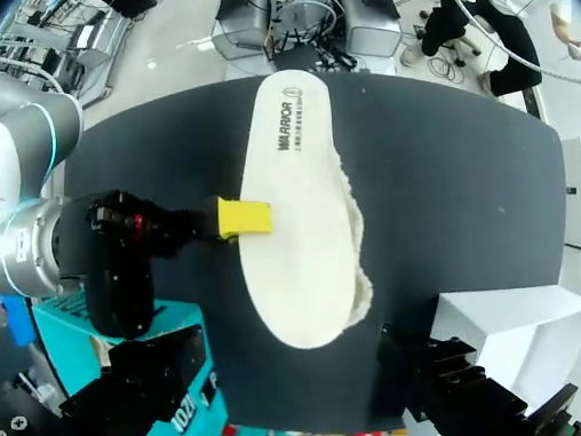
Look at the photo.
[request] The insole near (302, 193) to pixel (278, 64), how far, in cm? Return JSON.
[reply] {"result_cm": 102.5}
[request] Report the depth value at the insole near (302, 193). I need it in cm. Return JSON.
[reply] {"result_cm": 18.0}
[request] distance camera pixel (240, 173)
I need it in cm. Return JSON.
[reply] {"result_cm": 34.7}
